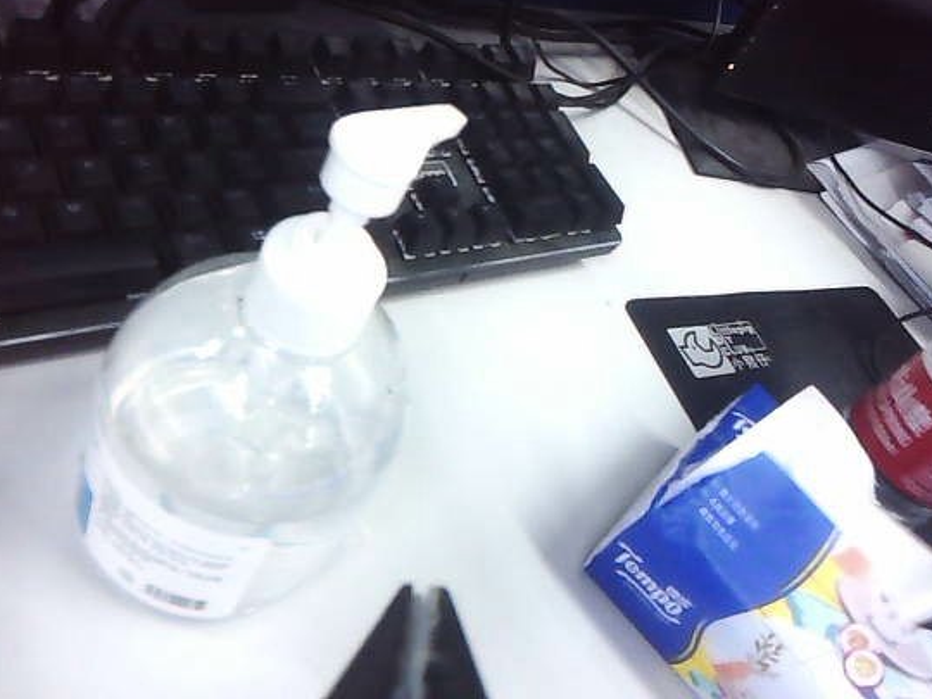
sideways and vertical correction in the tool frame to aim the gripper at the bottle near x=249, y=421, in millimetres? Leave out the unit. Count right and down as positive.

-54, 45

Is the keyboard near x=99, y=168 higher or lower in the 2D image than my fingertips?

higher

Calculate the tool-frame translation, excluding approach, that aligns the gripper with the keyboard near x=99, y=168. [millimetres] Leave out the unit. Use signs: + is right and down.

-137, 21

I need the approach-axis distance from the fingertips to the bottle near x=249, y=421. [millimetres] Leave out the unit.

90

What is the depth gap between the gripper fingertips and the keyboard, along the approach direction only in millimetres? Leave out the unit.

203

